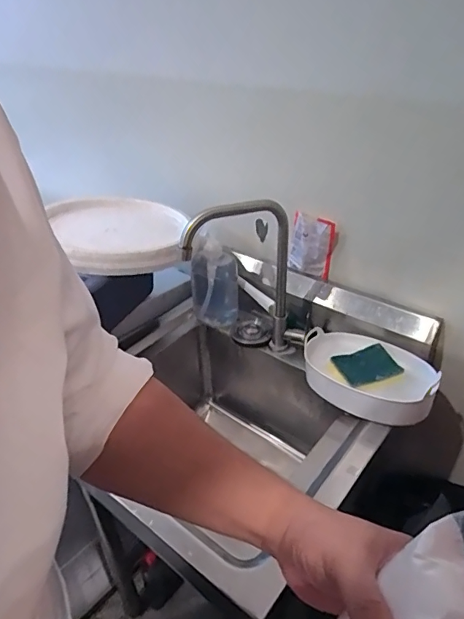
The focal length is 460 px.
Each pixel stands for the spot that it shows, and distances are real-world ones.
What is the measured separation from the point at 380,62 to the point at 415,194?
19.9 centimetres

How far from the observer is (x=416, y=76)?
0.38 meters

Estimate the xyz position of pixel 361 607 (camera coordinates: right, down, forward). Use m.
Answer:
(0.079, 0.180, 0.277)

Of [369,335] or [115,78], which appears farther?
[115,78]

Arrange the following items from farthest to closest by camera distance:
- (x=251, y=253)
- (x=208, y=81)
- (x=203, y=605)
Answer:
(x=203, y=605) > (x=251, y=253) > (x=208, y=81)

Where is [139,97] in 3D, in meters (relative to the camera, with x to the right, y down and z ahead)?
(-0.202, -0.460, 0.995)

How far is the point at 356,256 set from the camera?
0.77m

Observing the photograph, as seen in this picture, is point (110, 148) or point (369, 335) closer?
point (369, 335)

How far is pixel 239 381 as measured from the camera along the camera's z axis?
1021 millimetres

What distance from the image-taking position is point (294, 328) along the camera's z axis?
841mm

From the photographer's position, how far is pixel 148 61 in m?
0.95

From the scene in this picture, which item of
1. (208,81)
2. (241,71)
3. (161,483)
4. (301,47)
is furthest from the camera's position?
(208,81)

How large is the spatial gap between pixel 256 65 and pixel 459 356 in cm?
56.7

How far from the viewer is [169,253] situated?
0.78 metres

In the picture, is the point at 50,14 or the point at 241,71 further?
the point at 50,14

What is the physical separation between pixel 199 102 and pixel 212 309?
402 mm

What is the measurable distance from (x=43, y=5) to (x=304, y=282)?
2.935 ft

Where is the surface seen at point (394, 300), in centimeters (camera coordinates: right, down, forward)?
(27.9, -1.5, 78.2)

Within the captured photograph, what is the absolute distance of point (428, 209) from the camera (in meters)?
0.57

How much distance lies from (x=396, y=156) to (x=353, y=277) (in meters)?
0.32

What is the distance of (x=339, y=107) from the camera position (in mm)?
551

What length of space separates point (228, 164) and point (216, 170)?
0.125 feet

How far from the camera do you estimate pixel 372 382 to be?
70.4cm
